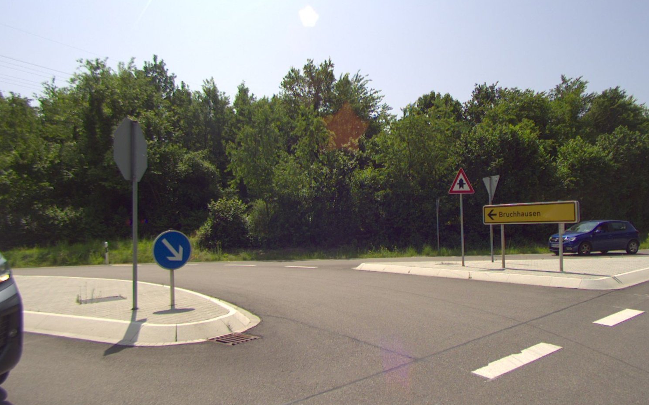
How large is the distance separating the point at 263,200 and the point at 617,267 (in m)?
18.5

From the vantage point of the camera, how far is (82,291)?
8.87 metres

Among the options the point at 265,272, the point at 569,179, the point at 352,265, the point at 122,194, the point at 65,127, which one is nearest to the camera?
the point at 265,272

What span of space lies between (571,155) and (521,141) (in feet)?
13.4

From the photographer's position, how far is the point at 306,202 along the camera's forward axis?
2443 centimetres

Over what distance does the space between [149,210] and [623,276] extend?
2847 centimetres

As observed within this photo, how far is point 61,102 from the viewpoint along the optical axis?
35.0 m

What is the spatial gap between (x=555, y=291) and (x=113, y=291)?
8670mm

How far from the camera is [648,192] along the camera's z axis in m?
30.7

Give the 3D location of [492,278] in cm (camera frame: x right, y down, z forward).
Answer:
(407, 179, 1041)

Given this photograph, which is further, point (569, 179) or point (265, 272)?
point (569, 179)

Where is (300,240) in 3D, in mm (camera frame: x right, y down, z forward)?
(-1363, 2075, 24842)

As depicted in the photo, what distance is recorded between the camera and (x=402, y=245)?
24.6m

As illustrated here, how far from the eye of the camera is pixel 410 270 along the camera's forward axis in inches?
494

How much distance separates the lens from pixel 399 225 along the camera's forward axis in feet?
85.1

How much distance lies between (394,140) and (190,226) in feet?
47.4

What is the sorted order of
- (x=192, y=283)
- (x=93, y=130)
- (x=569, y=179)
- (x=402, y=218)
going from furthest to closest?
(x=93, y=130) > (x=569, y=179) > (x=402, y=218) > (x=192, y=283)

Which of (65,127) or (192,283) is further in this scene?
(65,127)

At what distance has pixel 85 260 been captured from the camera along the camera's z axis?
22339 millimetres

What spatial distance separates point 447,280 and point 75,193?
28.2 meters

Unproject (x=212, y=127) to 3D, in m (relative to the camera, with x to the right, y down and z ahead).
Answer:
(-8.68, -5.62, 34.06)

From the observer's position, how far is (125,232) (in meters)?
28.3
